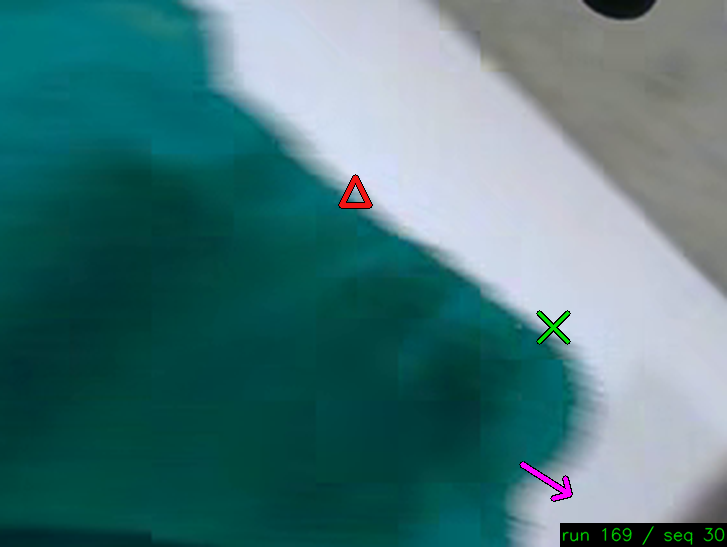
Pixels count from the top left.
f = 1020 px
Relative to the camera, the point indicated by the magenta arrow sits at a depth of 37.7 cm.
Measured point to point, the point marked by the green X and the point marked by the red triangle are 11.1 cm apart.
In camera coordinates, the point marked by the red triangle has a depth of 44.1 cm.
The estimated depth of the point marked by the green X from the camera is 46.7 cm.
